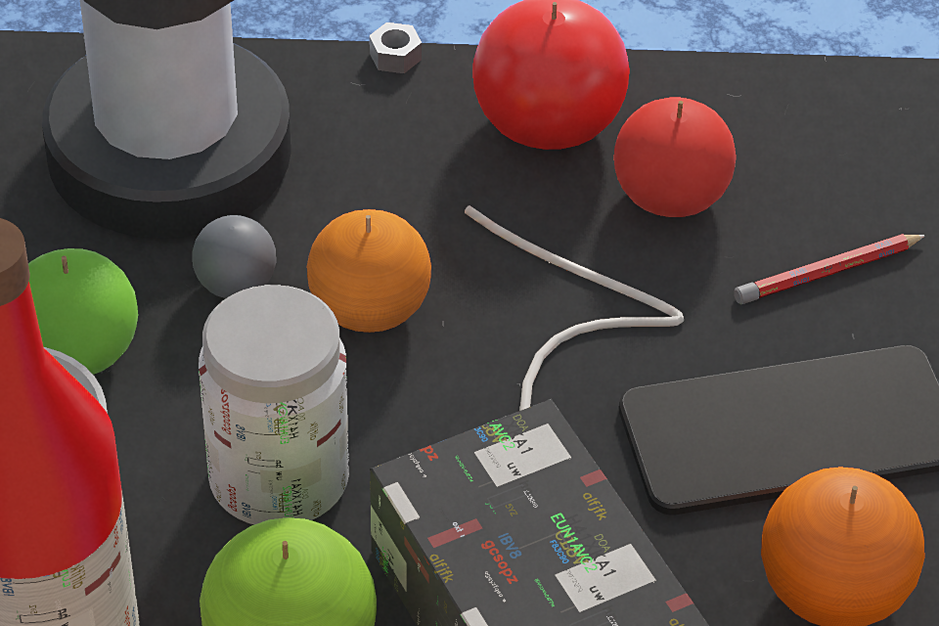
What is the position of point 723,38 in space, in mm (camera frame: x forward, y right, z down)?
(2665, 261, -282)

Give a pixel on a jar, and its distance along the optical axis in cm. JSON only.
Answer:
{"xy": [274, 404], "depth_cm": 116.5}

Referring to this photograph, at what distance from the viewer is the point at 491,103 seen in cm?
137.3

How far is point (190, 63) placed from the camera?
1.306 meters

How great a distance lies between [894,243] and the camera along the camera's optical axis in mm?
1355

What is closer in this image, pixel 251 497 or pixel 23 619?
pixel 23 619

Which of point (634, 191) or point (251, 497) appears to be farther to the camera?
point (634, 191)

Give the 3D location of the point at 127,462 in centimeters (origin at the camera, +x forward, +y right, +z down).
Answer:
(125.8, -16.6, 7.2)

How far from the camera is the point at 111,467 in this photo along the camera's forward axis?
3.352 ft

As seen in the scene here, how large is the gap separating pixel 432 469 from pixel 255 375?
92 millimetres

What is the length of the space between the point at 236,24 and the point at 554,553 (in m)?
1.595

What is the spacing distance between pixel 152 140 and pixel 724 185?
0.298 meters

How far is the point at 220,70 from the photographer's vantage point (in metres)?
1.327

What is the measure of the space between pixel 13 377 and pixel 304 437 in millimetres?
234

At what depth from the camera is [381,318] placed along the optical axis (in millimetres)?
1288

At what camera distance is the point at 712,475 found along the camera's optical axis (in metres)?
1.248

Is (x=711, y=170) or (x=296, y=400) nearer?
(x=296, y=400)

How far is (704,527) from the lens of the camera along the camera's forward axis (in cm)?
123.8
